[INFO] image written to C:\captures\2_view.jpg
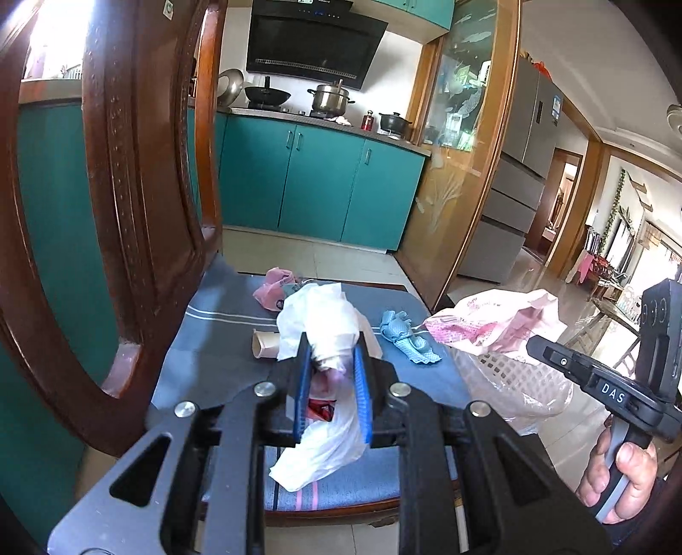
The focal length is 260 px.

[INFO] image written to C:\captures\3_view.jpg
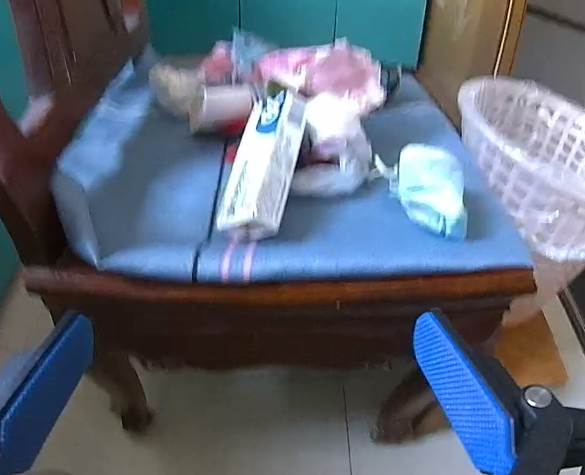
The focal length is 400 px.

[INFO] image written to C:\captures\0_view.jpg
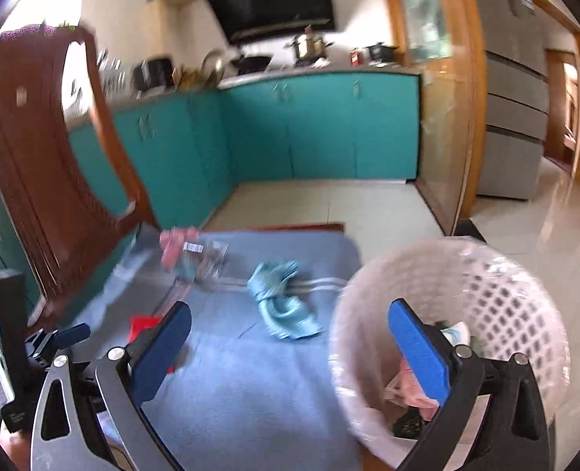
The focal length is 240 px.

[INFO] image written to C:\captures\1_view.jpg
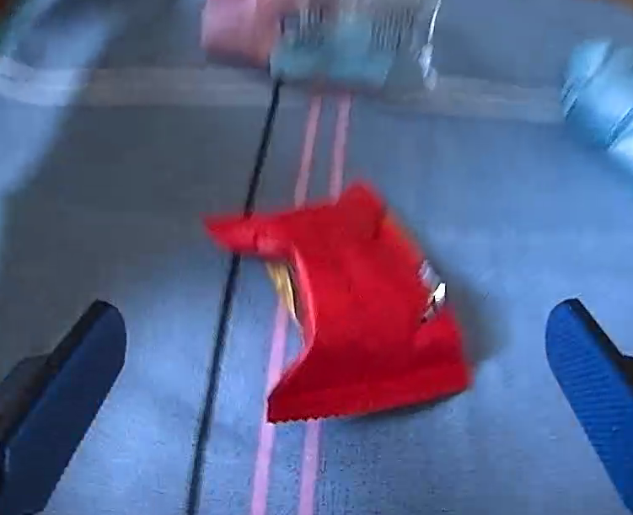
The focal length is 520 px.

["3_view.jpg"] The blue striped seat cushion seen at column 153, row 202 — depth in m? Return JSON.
{"estimate_m": 0.32}

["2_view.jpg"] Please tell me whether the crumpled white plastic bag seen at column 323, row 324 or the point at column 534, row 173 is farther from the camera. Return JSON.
{"estimate": "point at column 534, row 173"}

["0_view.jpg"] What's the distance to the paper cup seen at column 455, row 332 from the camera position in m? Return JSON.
{"estimate_m": 0.25}

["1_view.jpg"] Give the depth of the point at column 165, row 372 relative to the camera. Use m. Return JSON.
{"estimate_m": 0.16}

